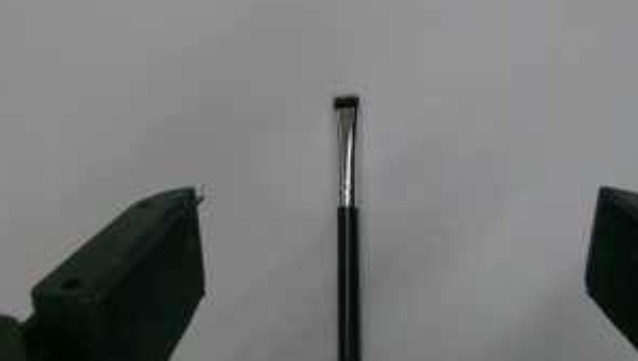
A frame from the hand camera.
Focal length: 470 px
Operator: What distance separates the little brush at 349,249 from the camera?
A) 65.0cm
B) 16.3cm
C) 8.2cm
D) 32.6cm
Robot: B)
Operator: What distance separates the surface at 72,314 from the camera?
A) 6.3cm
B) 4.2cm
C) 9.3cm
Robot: A)
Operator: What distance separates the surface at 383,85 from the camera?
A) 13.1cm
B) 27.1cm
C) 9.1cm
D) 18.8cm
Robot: D)
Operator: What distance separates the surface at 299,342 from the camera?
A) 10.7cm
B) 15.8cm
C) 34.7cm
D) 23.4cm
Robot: B)
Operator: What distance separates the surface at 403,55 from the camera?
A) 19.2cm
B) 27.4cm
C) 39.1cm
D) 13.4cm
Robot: A)
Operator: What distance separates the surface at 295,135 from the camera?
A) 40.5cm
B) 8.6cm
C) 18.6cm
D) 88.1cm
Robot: C)
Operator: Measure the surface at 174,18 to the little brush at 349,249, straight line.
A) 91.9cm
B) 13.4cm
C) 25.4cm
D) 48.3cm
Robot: B)
